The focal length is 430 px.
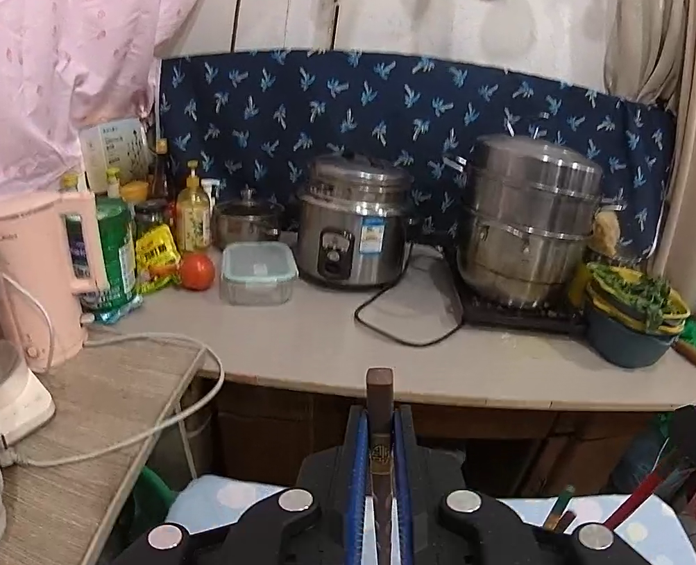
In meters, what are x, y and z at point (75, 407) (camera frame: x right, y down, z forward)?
(-0.368, 0.159, 0.470)

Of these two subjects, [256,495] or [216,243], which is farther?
[216,243]

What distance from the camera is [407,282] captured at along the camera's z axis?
0.990 m

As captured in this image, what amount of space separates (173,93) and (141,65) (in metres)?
0.160

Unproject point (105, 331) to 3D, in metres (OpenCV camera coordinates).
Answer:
(-0.415, 0.078, 0.641)

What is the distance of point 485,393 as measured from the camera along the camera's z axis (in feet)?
2.081

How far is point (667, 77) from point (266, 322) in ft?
4.068

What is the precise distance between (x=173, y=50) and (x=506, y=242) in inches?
41.63

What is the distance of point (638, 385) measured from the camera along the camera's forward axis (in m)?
0.665

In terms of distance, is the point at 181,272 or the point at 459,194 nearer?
the point at 181,272

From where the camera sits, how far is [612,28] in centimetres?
93.3

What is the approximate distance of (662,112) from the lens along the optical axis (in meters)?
0.902

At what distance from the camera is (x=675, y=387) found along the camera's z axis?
66.5 cm

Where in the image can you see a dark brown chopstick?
(381, 480)

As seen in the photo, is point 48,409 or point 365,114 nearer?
point 48,409

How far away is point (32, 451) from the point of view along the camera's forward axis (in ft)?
1.258

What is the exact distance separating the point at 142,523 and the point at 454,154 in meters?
1.082

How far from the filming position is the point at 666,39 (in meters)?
0.792
